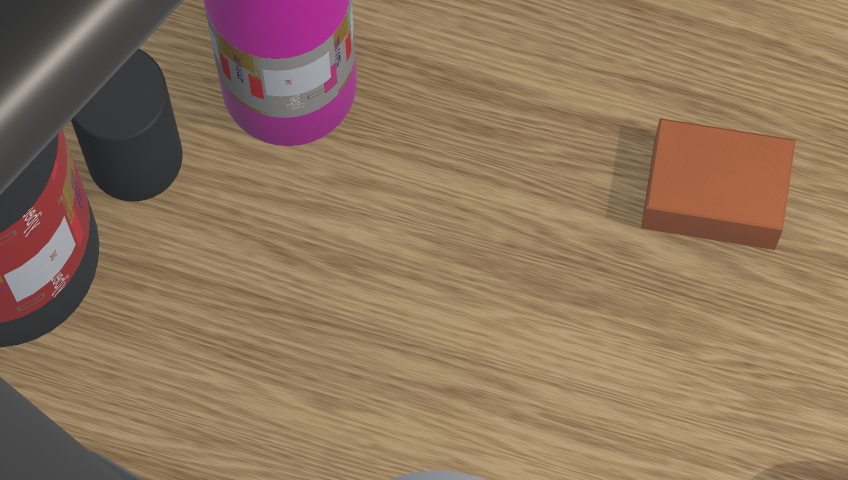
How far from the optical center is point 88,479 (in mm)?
895

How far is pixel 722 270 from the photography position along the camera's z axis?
133.6cm

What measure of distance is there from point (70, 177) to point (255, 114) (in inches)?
4.53

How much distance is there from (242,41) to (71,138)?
152 mm

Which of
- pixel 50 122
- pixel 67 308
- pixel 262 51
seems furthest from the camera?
pixel 67 308

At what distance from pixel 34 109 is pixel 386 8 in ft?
2.418

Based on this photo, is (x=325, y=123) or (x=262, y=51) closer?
(x=262, y=51)

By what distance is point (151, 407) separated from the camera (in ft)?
4.330

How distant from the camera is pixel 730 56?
4.473 ft

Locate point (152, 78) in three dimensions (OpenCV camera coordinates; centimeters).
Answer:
(-11.2, -6.6, 126.8)

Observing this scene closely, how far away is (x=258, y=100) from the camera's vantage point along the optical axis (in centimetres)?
129.7

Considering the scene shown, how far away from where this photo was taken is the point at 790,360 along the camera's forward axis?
1.325m

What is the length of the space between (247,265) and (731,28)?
23.9cm

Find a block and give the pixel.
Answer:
(718, 184)

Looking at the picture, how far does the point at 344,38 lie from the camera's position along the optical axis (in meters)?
1.268

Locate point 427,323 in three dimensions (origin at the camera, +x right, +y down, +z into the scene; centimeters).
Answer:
(0.2, 3.6, 133.0)

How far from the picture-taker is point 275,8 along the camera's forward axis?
47.40 inches

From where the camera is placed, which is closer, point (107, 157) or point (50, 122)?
point (50, 122)
